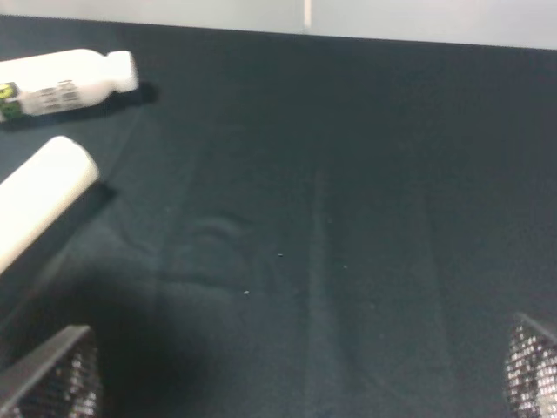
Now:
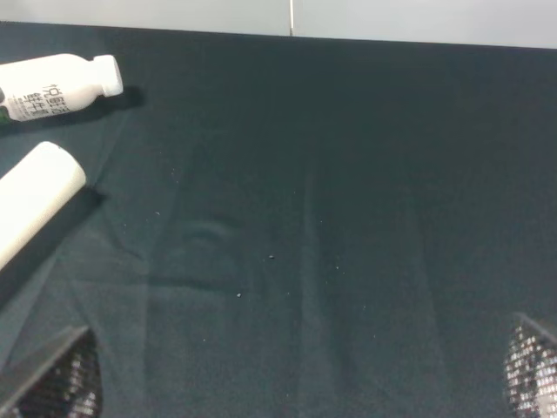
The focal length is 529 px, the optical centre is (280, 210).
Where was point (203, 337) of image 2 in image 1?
[210, 333]
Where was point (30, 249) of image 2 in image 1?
[42, 243]
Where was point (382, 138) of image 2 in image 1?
[393, 137]
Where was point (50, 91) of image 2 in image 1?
[65, 85]
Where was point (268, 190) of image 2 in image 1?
[278, 188]
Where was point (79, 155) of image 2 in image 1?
[92, 150]
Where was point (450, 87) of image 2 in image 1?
[463, 86]
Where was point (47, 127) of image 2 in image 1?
[61, 122]
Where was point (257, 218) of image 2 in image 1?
[266, 215]
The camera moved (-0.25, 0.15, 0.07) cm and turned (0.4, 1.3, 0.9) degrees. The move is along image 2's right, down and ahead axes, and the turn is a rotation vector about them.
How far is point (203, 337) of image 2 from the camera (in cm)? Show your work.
Same point in image 1: (210, 333)
Lens distortion: small
Corrected for the turn = (210, 333) rotated by (-0.4, -1.3, -0.9) degrees = (200, 338)
Disparity in x = 200 - 203 = -3 px, too small to triangulate
Depth by eye ~ 39.6 cm
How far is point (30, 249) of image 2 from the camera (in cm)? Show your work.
Same point in image 1: (42, 243)
Lens distortion: small
Corrected for the turn = (42, 243) rotated by (-0.4, -1.3, -0.9) degrees = (28, 251)
Disparity in x = 28 - 30 = -2 px, too small to triangulate
Depth by eye ~ 45.3 cm
